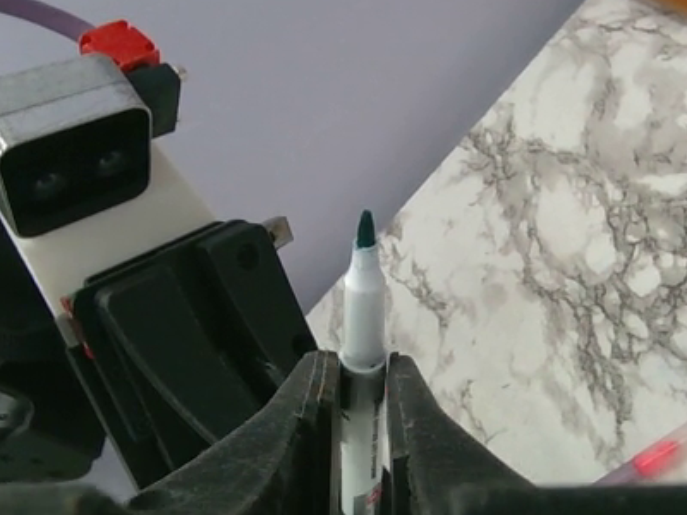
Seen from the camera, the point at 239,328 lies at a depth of 0.203 m.
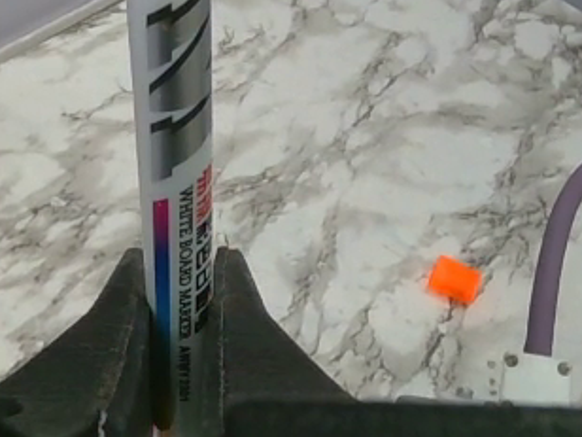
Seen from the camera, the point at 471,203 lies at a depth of 0.575 m.
